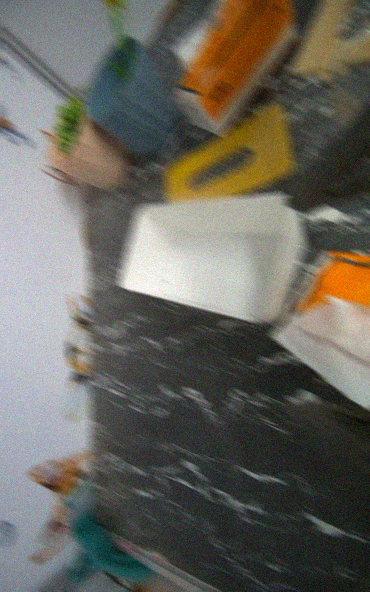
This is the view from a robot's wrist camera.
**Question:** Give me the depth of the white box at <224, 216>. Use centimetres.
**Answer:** 27.3 cm

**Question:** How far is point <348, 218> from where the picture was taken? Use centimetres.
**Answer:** 24.6 cm

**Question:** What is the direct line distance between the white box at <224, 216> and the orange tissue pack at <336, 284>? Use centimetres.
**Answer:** 14.9 cm

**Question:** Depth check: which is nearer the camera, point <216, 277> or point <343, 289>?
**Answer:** point <343, 289>

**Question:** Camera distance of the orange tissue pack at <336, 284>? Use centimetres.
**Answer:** 19.3 cm

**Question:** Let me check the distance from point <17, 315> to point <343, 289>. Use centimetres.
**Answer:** 51.9 cm

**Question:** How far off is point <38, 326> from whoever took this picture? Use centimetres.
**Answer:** 45.4 cm

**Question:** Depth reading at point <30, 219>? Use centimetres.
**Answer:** 49.8 cm

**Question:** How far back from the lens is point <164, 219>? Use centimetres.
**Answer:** 33.3 cm

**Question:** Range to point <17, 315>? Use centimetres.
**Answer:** 43.1 cm

